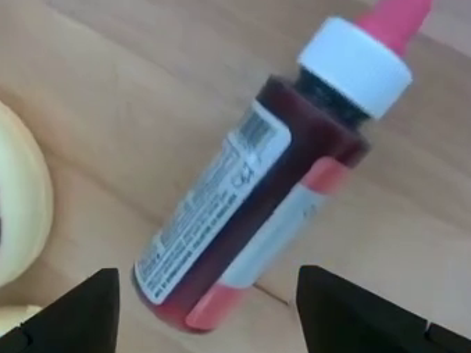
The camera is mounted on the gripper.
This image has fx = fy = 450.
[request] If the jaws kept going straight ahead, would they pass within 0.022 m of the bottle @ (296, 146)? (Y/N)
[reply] N
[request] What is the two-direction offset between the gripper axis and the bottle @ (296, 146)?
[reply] right: 0.020 m and up: 0.032 m
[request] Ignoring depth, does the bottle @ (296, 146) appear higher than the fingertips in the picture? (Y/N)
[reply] Y
